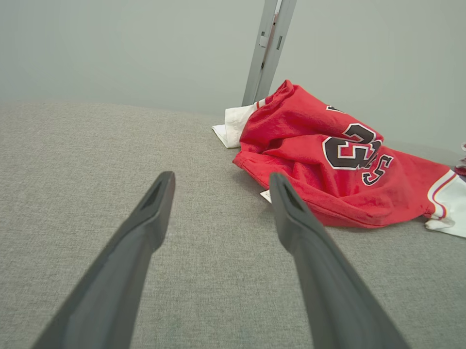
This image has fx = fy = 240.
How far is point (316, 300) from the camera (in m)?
0.06
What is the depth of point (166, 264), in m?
0.19
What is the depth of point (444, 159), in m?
0.48
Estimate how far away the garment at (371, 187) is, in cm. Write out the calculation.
Real size: about 30.1 cm
Opposite edges: (247, 120), (462, 236)
Size in pixels = sqrt((462 - 247)^2 + (236 - 120)^2) = 244 px
Depth = focal length * real size / size in pixels = 240 * 30.1 / 244 = 29.6 cm
